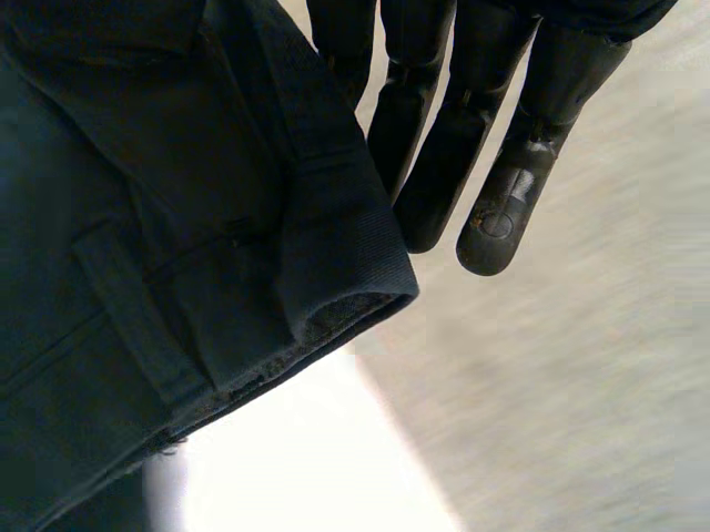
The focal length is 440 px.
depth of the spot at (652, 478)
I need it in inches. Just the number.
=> 20.9
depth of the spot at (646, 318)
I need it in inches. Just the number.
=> 20.8
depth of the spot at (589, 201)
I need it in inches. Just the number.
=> 21.5
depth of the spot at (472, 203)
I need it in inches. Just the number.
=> 23.4
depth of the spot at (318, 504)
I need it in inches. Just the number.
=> 16.3
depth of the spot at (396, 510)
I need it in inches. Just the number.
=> 20.0
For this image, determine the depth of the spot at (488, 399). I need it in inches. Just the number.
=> 23.5
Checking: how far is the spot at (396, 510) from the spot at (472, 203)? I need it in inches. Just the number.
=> 15.6
